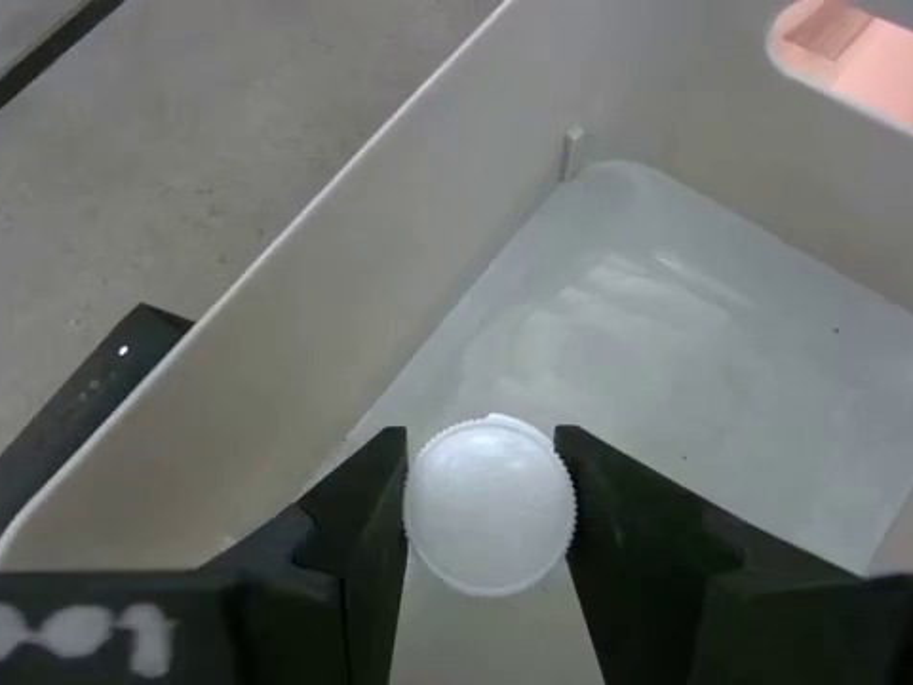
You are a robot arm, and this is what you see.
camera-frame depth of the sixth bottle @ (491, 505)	8.7 centimeters
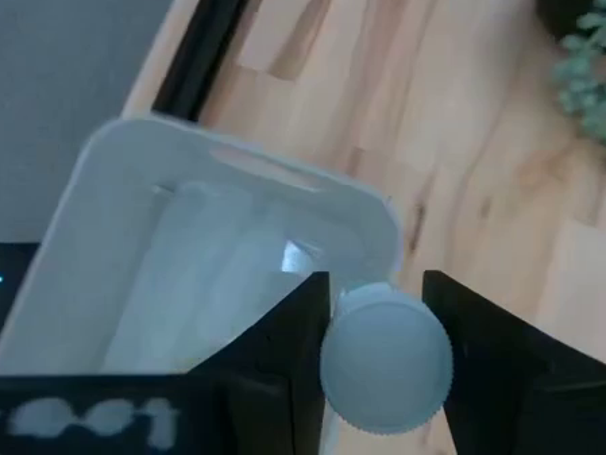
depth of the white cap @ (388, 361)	7.9 centimeters
